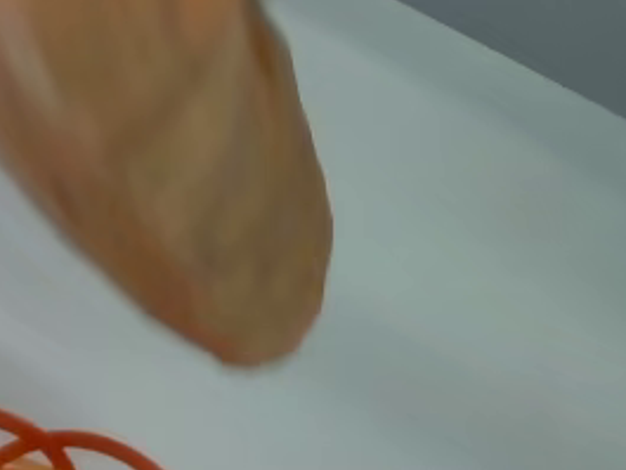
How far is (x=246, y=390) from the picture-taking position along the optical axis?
0.415 m

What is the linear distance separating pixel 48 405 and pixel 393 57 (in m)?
0.375

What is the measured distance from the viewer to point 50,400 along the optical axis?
1.237 ft

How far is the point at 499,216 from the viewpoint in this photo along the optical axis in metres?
0.592

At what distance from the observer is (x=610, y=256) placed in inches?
23.59

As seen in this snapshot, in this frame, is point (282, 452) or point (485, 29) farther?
point (485, 29)

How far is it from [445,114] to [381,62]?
47 mm

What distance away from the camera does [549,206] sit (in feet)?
2.041

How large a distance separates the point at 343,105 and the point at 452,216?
8.6 centimetres

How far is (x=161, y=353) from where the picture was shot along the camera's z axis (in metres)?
0.415

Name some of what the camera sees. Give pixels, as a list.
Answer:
- bread (67, 15)

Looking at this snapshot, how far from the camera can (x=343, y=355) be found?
452 mm

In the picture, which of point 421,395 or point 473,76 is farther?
point 473,76

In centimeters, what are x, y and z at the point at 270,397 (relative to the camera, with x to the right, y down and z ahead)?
(-1.2, 4.7, 41.6)

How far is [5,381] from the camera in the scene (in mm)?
377

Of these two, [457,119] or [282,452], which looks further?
[457,119]

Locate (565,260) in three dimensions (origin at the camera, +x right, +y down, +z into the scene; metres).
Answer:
(0.102, 0.011, 0.580)

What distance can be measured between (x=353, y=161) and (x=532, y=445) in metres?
0.172
